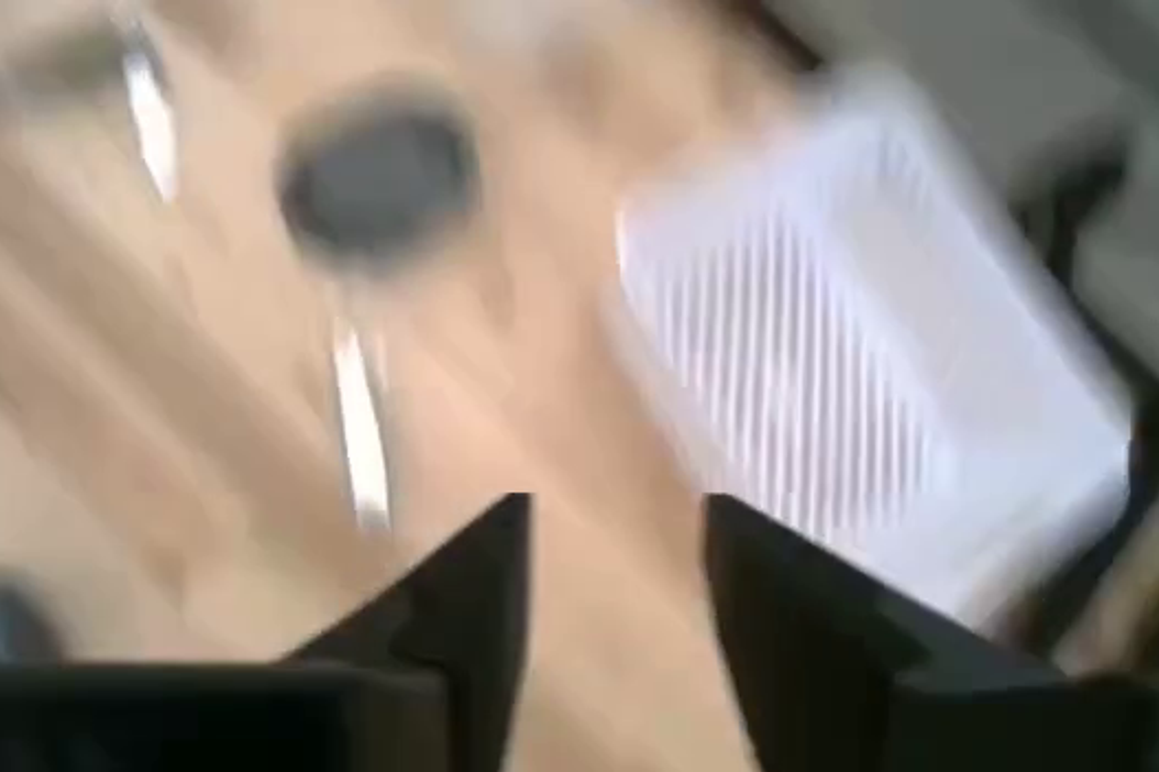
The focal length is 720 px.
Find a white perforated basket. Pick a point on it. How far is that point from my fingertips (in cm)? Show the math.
Where the fingertips would meet: at (620, 522), depth ≈ 10.9 cm
White perforated basket: at (874, 383), depth ≈ 34.8 cm
Ahead = object depth - fingertip depth = 34.8 - 10.9 = 23.9 cm
Right of the fingertips ≈ 14.6 cm
Down from the fingertips ≈ -2.7 cm
Straight-line distance = √(ahead² + right² + down²) = √(23.9² + 14.6² + (-2.7)²) = 28.1 cm
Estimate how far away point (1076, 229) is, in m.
0.363
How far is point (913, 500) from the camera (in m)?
0.336
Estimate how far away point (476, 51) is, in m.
0.355
